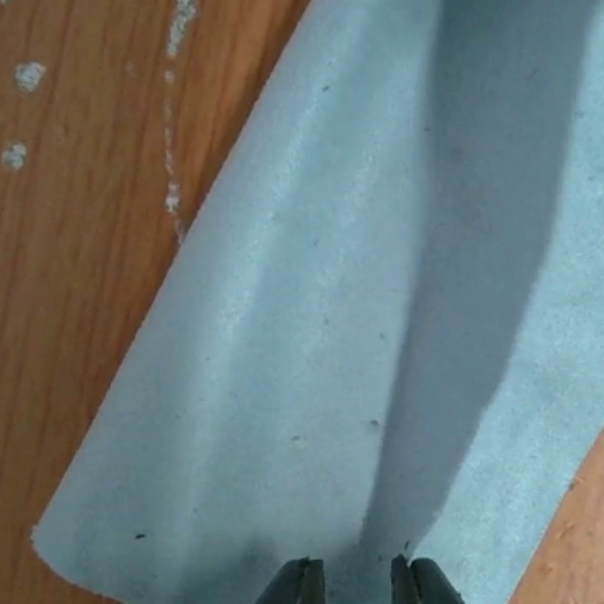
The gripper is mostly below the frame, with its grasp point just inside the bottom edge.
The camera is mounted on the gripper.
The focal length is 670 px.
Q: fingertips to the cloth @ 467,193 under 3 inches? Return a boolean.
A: True
